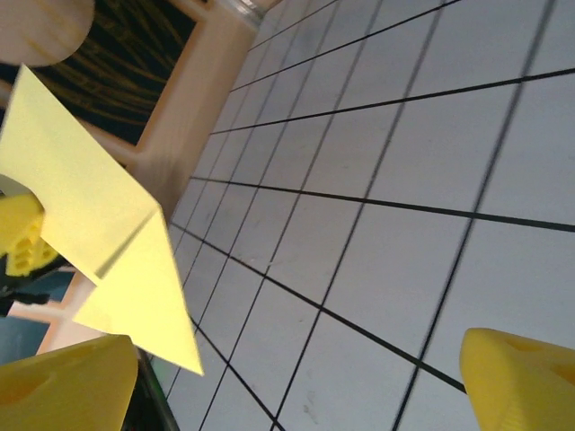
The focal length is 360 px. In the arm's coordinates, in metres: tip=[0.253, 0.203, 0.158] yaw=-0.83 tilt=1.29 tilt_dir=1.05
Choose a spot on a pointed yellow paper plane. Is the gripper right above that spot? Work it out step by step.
Pointed yellow paper plane: at (104, 224)
Going straight down, the gripper lands at: (521, 419)
Error right in the image ≈ -0.120 m
Error up in the image ≈ 0.096 m
Image right, in the arm's axes = (cos(yaw), sin(yaw)) = (cos(-0.83), sin(-0.83)) = (0.675, -0.738)
Image up, in the arm's axes = (-sin(yaw), cos(yaw)) = (0.738, 0.675)
Move = error right × image right + error up × image up = -0.120 × (0.675, -0.738) + 0.096 × (0.738, 0.675) = (-0.010, 0.153) m
Target = tip + move = (0.253, 0.203) + (-0.010, 0.153) = (0.243, 0.356) m
Distance to move = √((-0.010)² + 0.153²) = 0.153 m
Lined up (within 0.02 m)? 0.153 ≥ 0.02, so no
